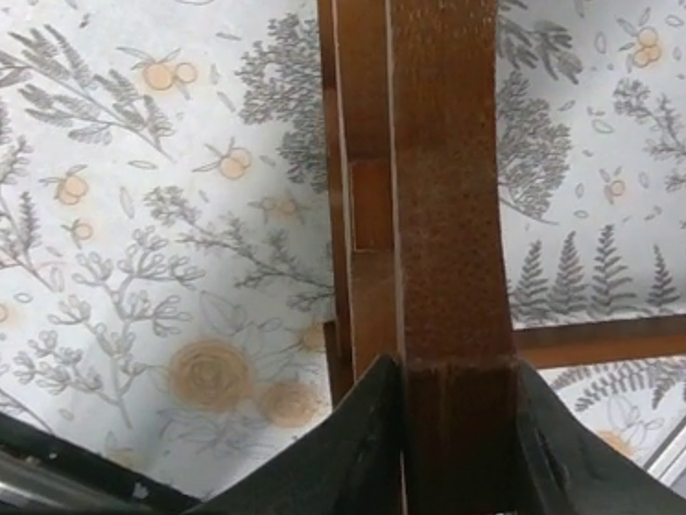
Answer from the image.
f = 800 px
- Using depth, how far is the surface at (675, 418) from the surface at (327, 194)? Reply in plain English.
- approx 23.7 cm
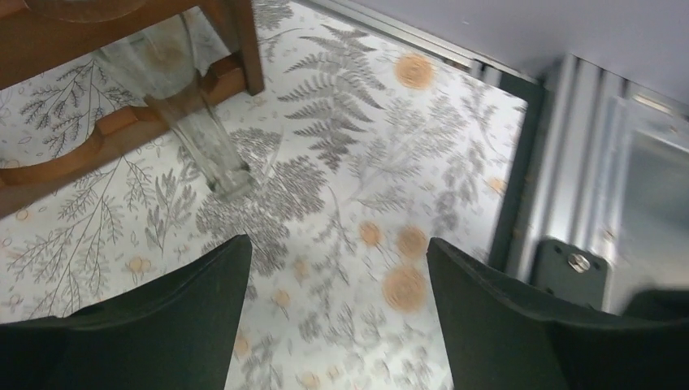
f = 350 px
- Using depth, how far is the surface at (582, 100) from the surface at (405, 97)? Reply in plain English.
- approx 20.4 cm
